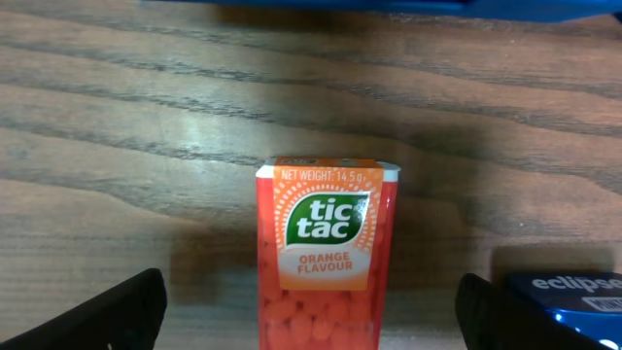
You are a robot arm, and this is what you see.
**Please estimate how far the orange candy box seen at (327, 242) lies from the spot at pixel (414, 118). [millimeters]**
Best guess: 46 millimeters.

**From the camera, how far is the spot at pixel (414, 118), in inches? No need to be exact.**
Roughly 4 inches from the viewpoint.

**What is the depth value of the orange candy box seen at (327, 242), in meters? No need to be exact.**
Maybe 0.09 meters.

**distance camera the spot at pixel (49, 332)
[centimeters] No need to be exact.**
The camera is 6 centimeters from the spot at pixel (49, 332).

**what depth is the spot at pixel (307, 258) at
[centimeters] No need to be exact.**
The spot at pixel (307, 258) sits about 9 centimeters away.

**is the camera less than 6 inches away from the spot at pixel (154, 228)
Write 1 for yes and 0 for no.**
1

